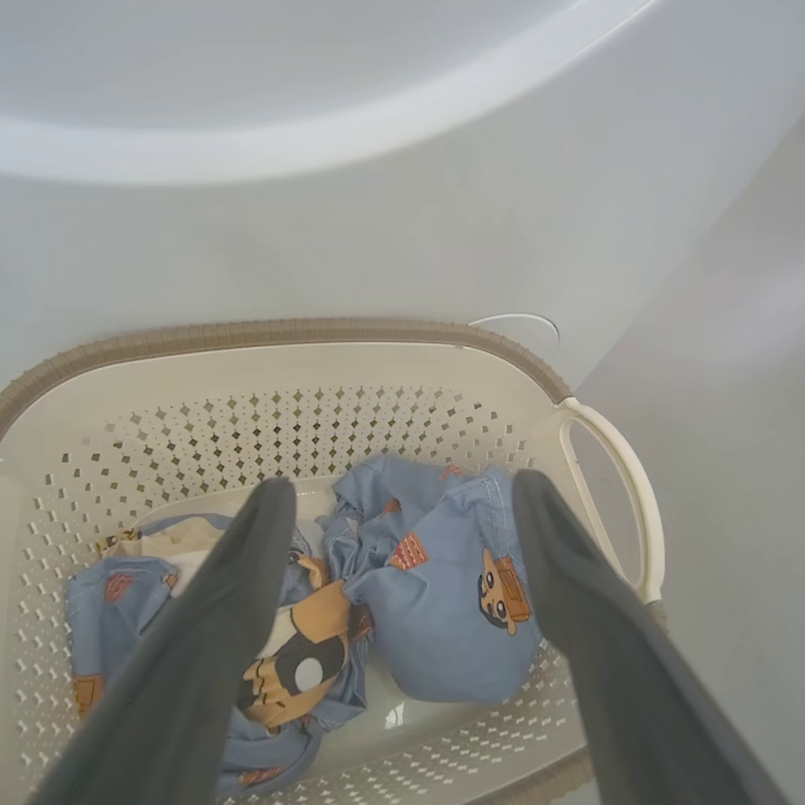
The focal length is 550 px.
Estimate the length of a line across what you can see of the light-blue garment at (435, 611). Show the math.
Physical size ≈ 14.5 cm
Edge pixels: (406, 462), (453, 701)
Size in the image = √((453 - 406)² + (701 - 462)²) = 244 px
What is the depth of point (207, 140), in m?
0.21
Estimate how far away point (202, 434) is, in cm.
32.4
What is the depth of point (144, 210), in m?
0.21
